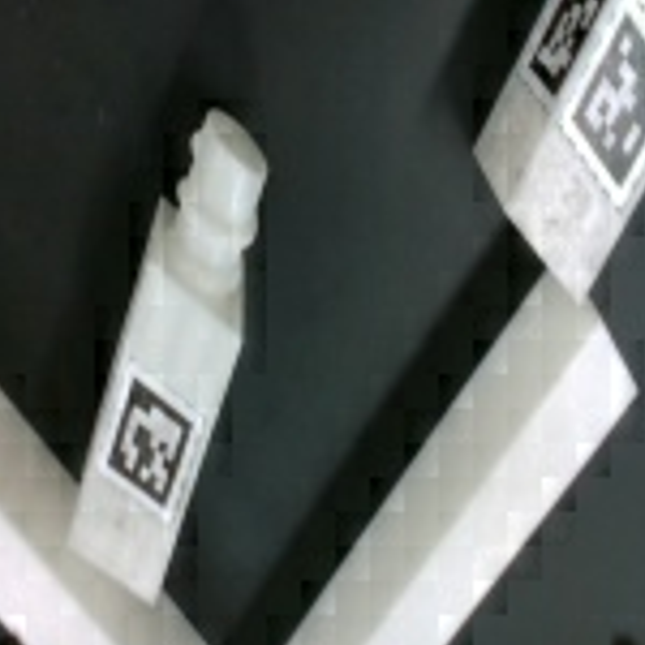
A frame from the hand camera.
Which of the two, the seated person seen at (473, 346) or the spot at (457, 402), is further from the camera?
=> The camera can't see the seated person from here.
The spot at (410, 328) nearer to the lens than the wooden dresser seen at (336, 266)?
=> I can't see the wooden dresser here.
